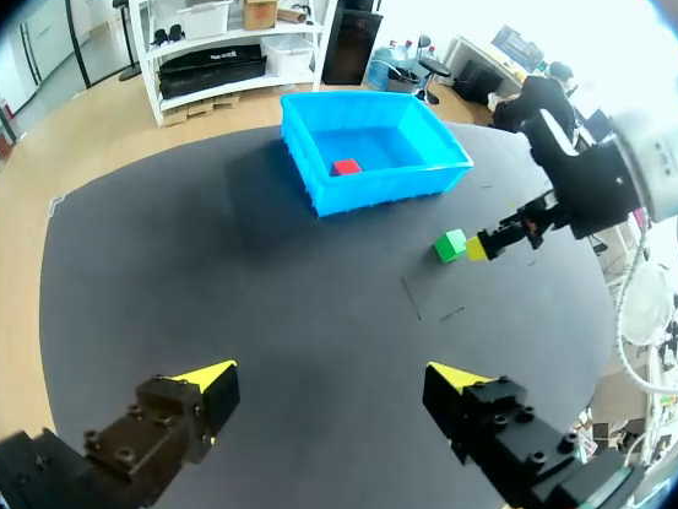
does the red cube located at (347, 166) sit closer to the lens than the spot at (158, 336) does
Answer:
No.
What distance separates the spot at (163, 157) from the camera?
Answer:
300 millimeters.
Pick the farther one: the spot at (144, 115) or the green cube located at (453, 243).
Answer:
The spot at (144, 115).
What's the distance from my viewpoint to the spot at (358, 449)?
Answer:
200 millimeters.
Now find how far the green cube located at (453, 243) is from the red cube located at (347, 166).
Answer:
157 millimeters.
